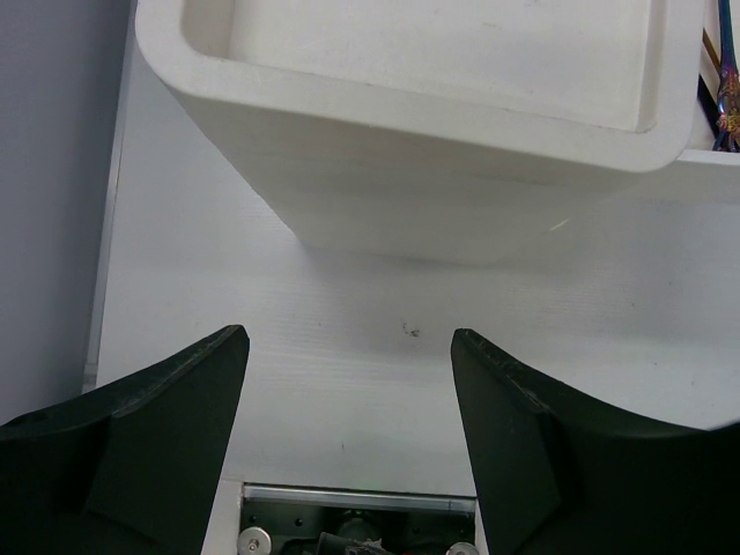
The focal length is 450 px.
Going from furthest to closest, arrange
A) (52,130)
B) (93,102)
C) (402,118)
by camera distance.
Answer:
(93,102) > (52,130) > (402,118)

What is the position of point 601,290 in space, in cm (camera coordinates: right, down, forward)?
(21.0, 0.5, 39.6)

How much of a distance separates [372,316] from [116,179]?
0.27 meters

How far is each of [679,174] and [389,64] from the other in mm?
136

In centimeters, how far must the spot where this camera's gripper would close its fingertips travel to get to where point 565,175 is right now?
10.0

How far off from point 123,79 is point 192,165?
11.9cm

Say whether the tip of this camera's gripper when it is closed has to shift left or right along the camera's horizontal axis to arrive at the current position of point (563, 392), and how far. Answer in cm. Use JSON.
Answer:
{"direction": "right", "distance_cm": 4.5}

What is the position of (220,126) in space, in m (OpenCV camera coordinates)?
(-0.052, -0.057, 0.162)

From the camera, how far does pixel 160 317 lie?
403mm

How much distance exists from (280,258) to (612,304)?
11.68 inches

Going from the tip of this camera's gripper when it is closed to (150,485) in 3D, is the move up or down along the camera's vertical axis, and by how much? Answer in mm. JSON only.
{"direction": "down", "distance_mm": 20}

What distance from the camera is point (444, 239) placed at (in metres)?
0.31

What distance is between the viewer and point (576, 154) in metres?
0.15

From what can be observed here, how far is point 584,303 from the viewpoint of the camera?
396 millimetres

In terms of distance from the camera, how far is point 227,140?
6.90 inches

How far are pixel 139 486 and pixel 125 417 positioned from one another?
0.56 inches

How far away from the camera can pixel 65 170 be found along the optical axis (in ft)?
1.28

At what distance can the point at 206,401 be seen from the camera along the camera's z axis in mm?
112

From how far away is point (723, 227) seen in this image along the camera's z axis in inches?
15.70

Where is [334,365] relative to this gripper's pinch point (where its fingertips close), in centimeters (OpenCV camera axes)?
(-2.1, 5.4, 24.6)

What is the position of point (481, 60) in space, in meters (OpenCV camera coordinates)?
(0.045, -0.086, 0.172)

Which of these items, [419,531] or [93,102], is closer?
[419,531]

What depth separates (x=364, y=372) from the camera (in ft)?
1.29

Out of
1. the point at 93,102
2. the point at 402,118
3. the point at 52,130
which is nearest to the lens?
the point at 402,118

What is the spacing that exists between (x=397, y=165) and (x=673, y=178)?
0.13m

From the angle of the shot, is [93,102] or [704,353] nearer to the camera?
[704,353]

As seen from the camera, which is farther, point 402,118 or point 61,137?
point 61,137
